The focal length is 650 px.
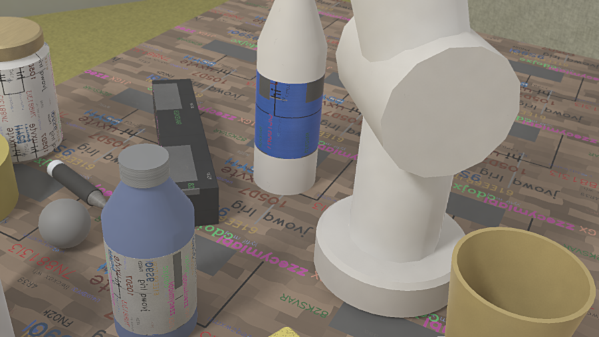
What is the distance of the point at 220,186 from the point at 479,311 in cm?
30.9

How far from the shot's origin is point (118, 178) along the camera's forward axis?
0.613 metres

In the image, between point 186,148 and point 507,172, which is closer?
point 186,148

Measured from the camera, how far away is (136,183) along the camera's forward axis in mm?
386

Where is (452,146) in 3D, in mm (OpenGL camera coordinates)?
(98, 14, -414)

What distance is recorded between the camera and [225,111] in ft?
2.407

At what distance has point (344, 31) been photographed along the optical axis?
0.459 metres

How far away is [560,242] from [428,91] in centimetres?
26.6

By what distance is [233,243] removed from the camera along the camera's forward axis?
0.544m

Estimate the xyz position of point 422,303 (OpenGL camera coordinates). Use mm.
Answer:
(90, -99, -476)

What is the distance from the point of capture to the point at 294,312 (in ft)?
1.585

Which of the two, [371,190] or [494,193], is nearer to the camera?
[371,190]

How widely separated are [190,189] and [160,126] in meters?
0.109

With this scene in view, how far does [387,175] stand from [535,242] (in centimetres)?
10.5

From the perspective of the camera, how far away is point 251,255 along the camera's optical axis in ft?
1.749

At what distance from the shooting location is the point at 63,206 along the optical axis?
50.7 centimetres

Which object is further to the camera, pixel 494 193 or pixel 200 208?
pixel 494 193
